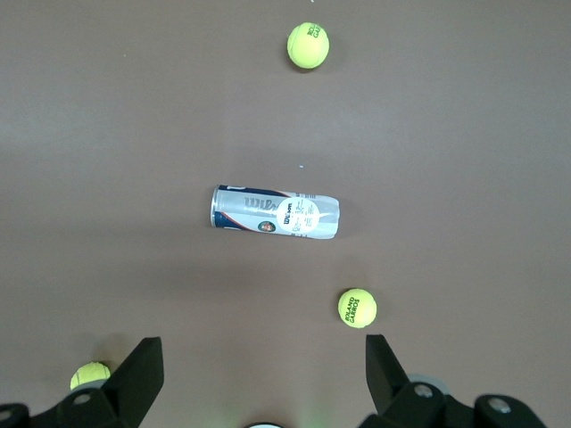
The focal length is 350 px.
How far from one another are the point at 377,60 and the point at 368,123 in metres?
0.11

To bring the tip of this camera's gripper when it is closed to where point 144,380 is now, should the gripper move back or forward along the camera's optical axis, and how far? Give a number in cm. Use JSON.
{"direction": "back", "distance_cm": 3.4}

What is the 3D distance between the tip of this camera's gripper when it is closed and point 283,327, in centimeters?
52.7

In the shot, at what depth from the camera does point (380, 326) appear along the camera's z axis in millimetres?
666

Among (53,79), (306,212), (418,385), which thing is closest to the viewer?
(418,385)

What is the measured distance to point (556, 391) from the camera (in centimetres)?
68.3

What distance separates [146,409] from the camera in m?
0.13

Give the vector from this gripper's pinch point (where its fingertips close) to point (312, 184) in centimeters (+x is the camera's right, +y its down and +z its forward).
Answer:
(5.6, -11.7, 46.6)

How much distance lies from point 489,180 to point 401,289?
0.841 ft

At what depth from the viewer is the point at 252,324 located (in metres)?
0.67

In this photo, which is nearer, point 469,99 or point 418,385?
point 418,385

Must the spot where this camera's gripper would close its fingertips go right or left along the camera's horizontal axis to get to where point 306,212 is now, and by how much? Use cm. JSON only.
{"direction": "right", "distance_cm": 4.2}

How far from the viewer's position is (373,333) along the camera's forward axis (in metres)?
0.67

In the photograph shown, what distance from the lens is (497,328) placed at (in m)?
0.67

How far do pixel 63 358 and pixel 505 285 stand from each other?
34.36 inches

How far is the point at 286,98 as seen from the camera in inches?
23.96

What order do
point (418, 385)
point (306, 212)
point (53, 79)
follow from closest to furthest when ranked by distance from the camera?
point (418, 385), point (306, 212), point (53, 79)

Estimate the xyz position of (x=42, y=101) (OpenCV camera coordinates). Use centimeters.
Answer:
(-43.7, -20.4, 61.0)

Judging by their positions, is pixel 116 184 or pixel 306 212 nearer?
pixel 306 212

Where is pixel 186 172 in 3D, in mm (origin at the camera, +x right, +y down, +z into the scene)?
(-183, -78, 627)

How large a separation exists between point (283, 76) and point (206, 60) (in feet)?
0.45

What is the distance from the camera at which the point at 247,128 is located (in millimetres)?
616

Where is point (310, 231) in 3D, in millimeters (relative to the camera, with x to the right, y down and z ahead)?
(37, 26, 573)

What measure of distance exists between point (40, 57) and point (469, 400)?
1.03m

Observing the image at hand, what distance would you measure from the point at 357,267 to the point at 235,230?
9.40 inches

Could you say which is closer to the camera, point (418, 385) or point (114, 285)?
point (418, 385)

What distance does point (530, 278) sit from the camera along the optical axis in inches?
25.66
